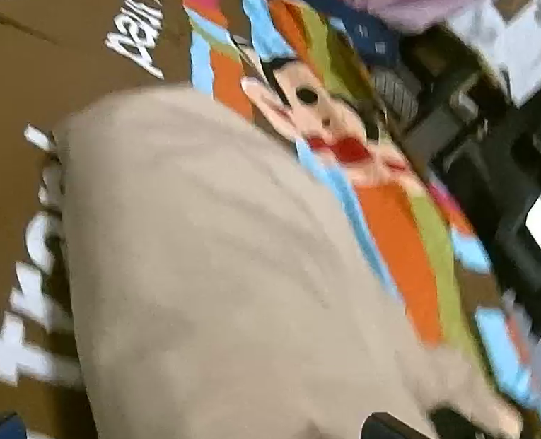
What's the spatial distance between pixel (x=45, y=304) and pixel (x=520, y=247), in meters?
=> My estimate is 0.971 meters.
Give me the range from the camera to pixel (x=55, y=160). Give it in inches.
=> Approximately 11.2 inches.
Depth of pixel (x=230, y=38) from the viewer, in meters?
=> Its depth is about 0.785 meters.
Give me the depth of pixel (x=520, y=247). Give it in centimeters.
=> 96.8 centimeters from the camera.
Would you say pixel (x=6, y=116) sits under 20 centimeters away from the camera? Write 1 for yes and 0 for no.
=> 0
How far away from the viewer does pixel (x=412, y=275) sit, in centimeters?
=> That's 54.3 centimeters.
